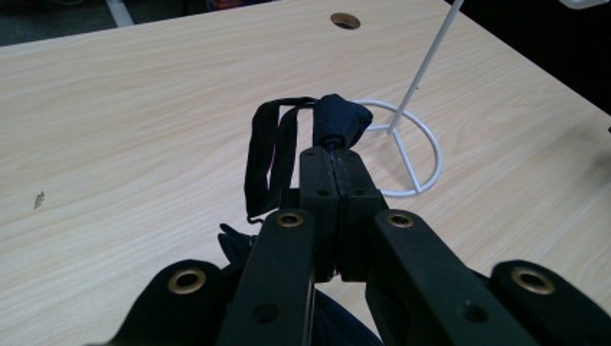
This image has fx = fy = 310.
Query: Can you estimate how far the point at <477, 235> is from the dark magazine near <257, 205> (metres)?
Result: not visible
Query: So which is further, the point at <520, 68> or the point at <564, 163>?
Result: the point at <520, 68>
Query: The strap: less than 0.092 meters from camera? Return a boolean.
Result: false
